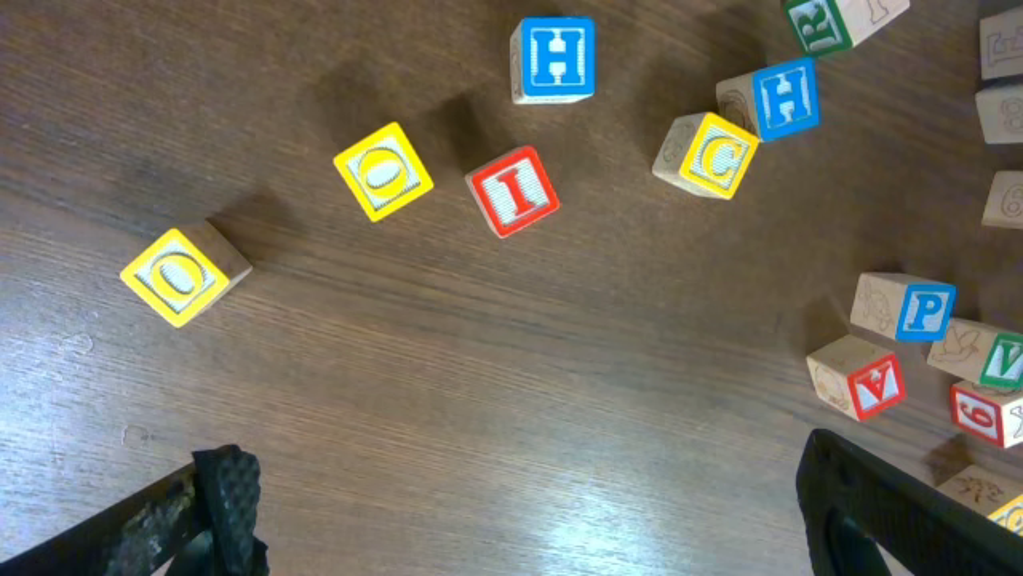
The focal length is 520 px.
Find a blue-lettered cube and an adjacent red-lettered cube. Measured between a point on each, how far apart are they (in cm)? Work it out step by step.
Blue-lettered cube: at (769, 103), depth ≈ 23.0 cm
Adjacent red-lettered cube: at (509, 184), depth ≈ 21.9 cm
Gap in the image plane ≈ 12.2 cm
Depth gap = 23.0 − 21.9 = 1.1 cm
Straight-line distance = √(gap in the image plane² + depth gap²) = √(12.2² + 1.1²) = 12.2 cm
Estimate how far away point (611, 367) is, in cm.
28.1
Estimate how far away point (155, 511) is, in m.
0.069
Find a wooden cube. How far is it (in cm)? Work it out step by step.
Location: (186, 271)
Edge pixels: (149, 303), (223, 239)
Size in pixels = √((223 − 149)² + (303 − 239)²) = 98 px
Actual size ≈ 3.8 cm
Distance = focal length × actual size / size in pixels = 520 × 3.8 / 98 = 20.2 cm
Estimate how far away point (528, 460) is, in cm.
28.6
